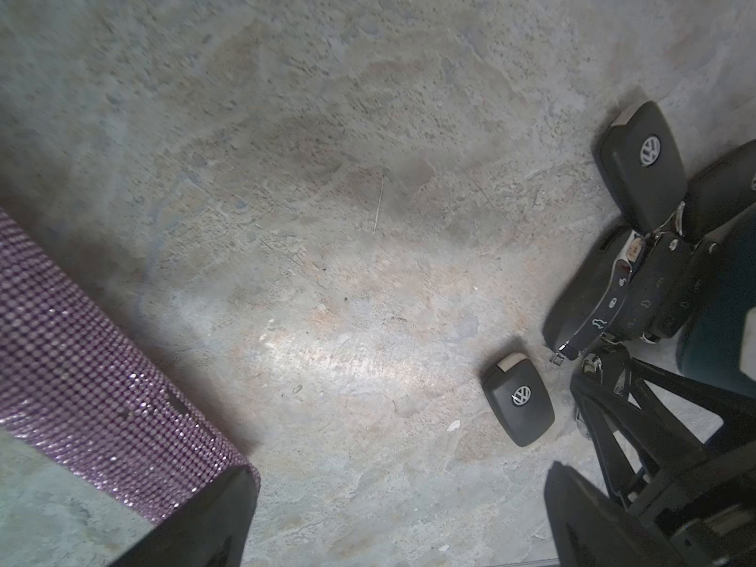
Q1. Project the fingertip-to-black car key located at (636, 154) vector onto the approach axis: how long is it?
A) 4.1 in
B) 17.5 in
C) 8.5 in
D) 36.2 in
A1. A

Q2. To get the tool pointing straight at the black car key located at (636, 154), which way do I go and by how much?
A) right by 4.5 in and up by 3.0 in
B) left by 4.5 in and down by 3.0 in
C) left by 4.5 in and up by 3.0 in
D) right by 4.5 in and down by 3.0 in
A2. A

